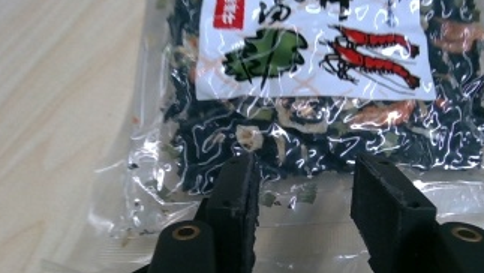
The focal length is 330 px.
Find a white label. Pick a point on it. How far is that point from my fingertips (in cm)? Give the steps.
Where the fingertips would meet: at (306, 177), depth ≈ 11.2 cm
White label: at (313, 36), depth ≈ 14.4 cm
Forward = object depth - fingertip depth = 14.4 - 11.2 = 3.2 cm
Right of the fingertips ≈ 0.6 cm
Down from the fingertips ≈ -6.1 cm
Straight-line distance = √(forward² + right² + down²) = √(3.2² + 0.6² + (-6.1)²) = 6.9 cm
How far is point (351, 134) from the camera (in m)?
0.131
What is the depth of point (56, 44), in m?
0.164
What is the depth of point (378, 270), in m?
0.083
